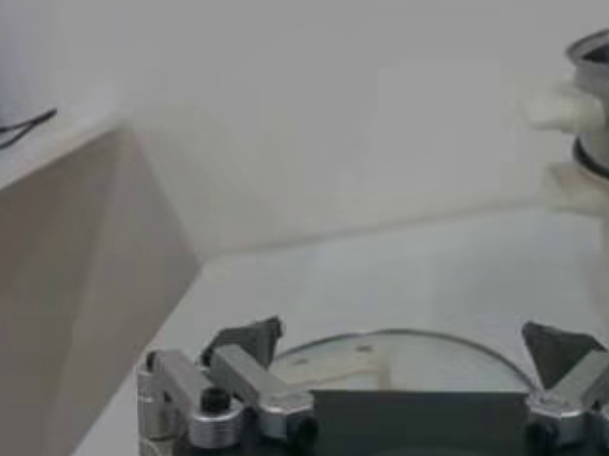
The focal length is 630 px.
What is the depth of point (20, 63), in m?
0.76
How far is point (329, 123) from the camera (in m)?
0.76
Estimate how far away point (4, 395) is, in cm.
89.8
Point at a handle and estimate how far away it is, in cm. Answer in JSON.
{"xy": [566, 111], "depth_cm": 41.2}
